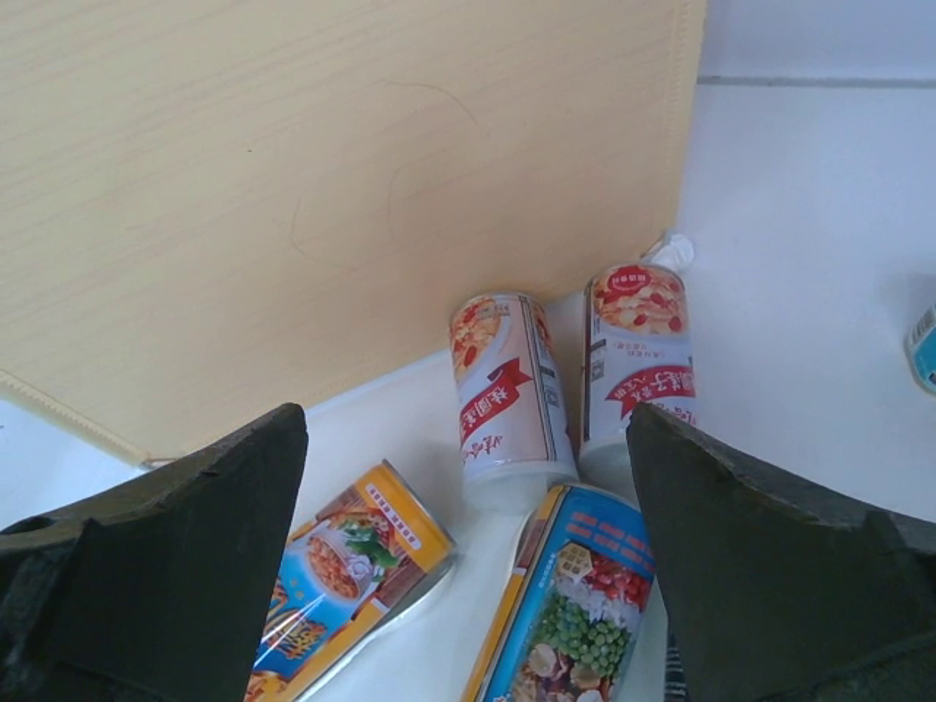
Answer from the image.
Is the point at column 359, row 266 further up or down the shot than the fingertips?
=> up
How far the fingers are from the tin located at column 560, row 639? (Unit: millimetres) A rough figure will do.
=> 154 mm
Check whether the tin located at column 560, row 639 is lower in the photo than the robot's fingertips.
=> yes
